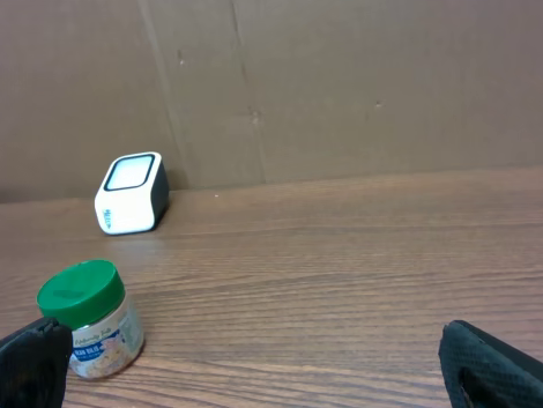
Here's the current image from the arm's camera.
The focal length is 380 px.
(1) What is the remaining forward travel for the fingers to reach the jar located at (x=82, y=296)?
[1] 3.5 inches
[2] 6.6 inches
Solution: [2] 6.6 inches
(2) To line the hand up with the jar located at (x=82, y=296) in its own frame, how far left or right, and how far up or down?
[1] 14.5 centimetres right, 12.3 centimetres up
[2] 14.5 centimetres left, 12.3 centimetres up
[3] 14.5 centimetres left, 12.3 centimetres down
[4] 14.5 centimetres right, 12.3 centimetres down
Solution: [3] 14.5 centimetres left, 12.3 centimetres down
